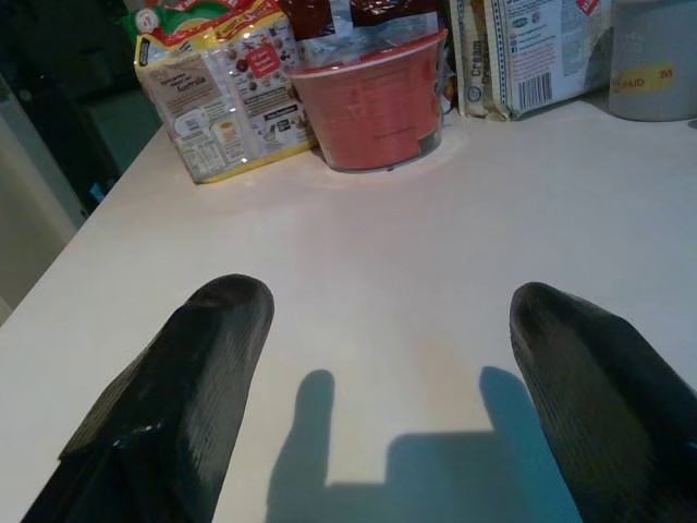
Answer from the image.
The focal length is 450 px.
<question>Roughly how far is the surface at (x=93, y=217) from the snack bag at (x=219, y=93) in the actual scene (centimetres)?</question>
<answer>17.5</answer>
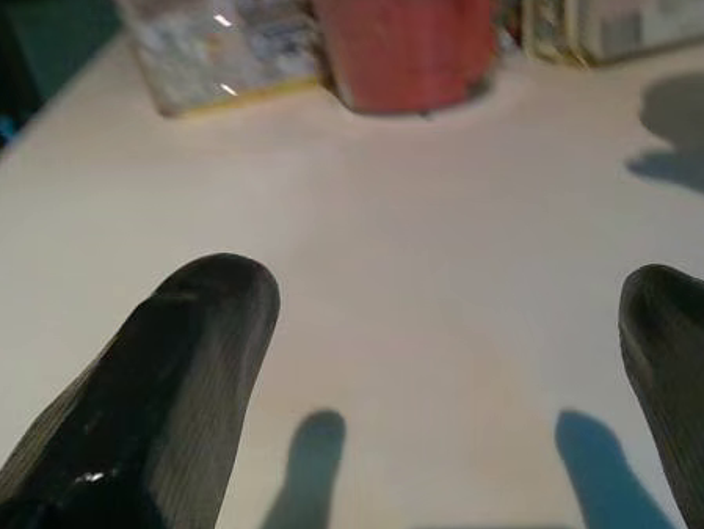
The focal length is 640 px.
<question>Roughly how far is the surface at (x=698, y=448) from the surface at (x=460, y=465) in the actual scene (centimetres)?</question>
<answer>8.8</answer>
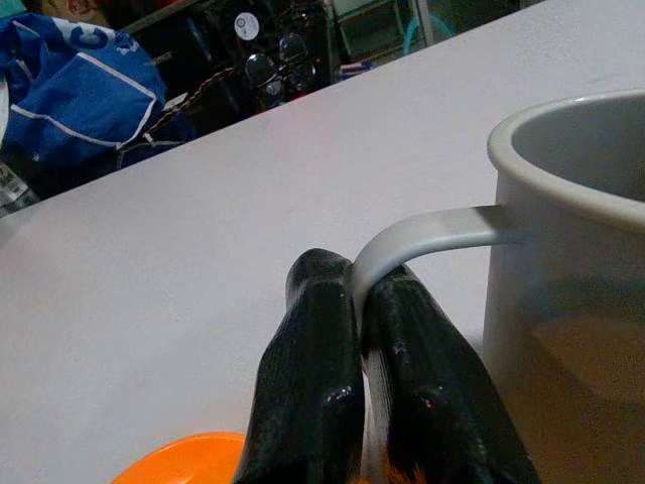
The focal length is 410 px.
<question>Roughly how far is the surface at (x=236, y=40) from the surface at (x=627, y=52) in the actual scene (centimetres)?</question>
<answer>68.1</answer>
